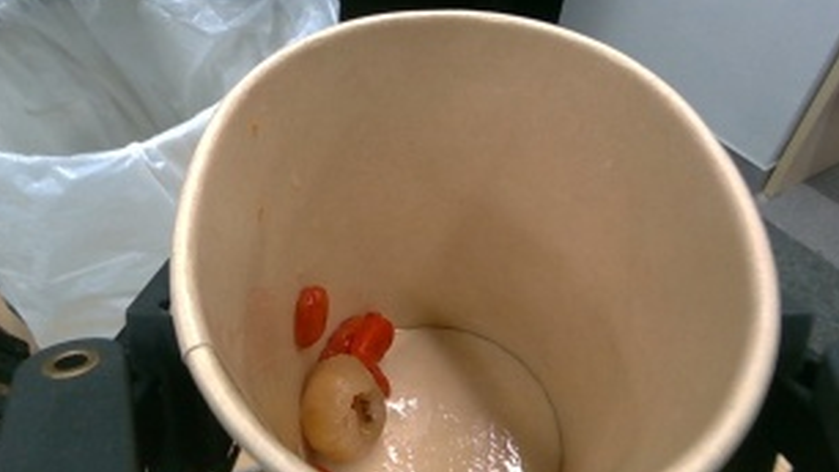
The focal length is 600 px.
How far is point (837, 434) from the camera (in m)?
0.060
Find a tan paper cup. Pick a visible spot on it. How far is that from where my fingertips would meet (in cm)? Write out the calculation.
Where the fingertips would meet: pixel (434, 240), depth ≈ 11.2 cm
Tan paper cup: pixel (456, 168), depth ≈ 13.1 cm
Forward = object depth - fingertip depth = 13.1 - 11.2 = 1.9 cm
Right of the fingertips ≈ 0.6 cm
Down from the fingertips ≈ -1.5 cm
Total distance = √(forward² + right² + down²) = √(1.9² + 0.6² + (-1.5)²) = 2.5 cm
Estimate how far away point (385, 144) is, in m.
0.121
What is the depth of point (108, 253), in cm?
25.3
